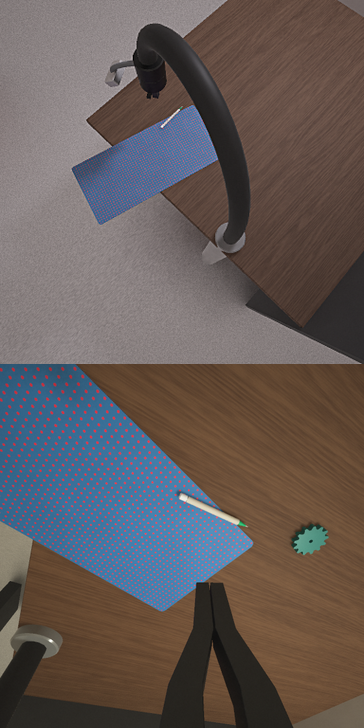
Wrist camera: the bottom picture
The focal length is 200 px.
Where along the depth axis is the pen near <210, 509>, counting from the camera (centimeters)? About 26.9 centimeters.
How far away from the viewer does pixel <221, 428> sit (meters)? Approximately 0.225 meters.
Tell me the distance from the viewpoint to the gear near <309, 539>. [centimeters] That's 30.4 centimeters.
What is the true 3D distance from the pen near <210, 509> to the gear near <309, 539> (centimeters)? That's roughly 16.2 centimeters.
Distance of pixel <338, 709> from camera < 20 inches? No
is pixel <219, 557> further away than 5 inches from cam Yes
